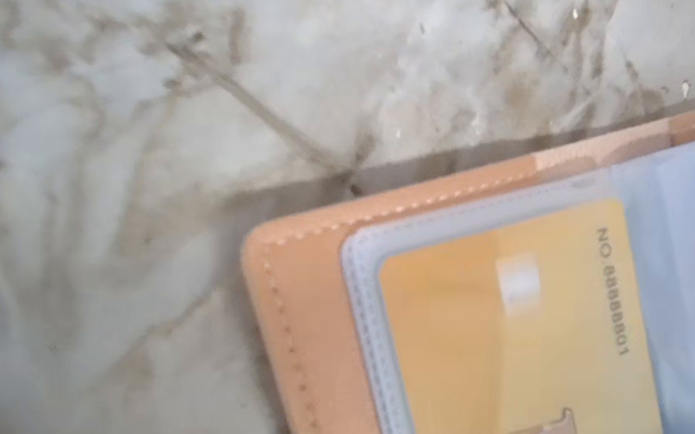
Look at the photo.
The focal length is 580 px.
Input: What's the range from the camera to the gold credit card at 526,428?
Output: 9.8 cm
Input: How far back from the lens is the card holder at 310,394?
Output: 9.2 cm
Input: The spot at 86,32 is how far from the camera?
Output: 9.6 cm
Input: Can you tell how far the spot at 338,135 is from the camera?
Output: 10.5 cm
Input: The spot at 504,32 from the card holder at 310,394, distance?
Output: 7.7 cm
Input: Need depth of the spot at 241,86 from the camera.
Output: 10.1 cm
Input: When you look at this photo, can you tell me which of the two, the spot at 304,375 or the spot at 504,32, is positioned farther away from the camera that took it?
Output: the spot at 504,32
